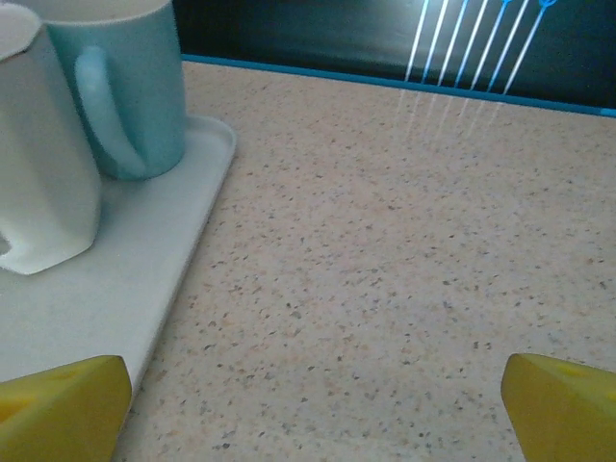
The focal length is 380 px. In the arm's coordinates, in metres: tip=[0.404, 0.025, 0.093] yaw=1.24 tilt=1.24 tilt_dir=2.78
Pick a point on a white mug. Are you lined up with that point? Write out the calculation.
White mug: at (38, 164)
Going straight down, the gripper lands: below the picture
Gap right in the picture ≈ -0.115 m
Gap up in the picture ≈ 0.091 m
Picture right, in the arm's axes = (cos(yaw), sin(yaw)) = (cos(1.24), sin(1.24)) = (0.325, 0.946)
Picture up, in the arm's axes = (-sin(yaw), cos(yaw)) = (-0.946, 0.325)
Move = gap right * picture right + gap up * picture up = -0.115 * (0.325, 0.946) + 0.091 * (-0.946, 0.325) = (-0.123, -0.079) m
Goal = tip + move = (0.404, 0.025) + (-0.123, -0.079) = (0.281, -0.054) m
Length of the move = sqrt((-0.123)^2 + (-0.079)^2) = 0.146 m
Lined up (within 0.02 m)? 0.146 >= 0.02, so no
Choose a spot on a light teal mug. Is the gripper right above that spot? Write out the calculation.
Light teal mug: at (125, 87)
Going straight down, the gripper lands: below the picture
Gap right in the picture ≈ -0.100 m
Gap up in the picture ≈ 0.155 m
Picture right, in the arm's axes = (cos(yaw), sin(yaw)) = (cos(1.24), sin(1.24)) = (0.325, 0.946)
Picture up, in the arm's axes = (-sin(yaw), cos(yaw)) = (-0.946, 0.325)
Move = gap right * picture right + gap up * picture up = -0.100 * (0.325, 0.946) + 0.155 * (-0.946, 0.325) = (-0.179, -0.044) m
Goal = tip + move = (0.404, 0.025) + (-0.179, -0.044) = (0.225, -0.019) m
Length of the move = sqrt((-0.179)^2 + (-0.044)^2) = 0.184 m
Lined up (within 0.02 m)? 0.184 >= 0.02, so no
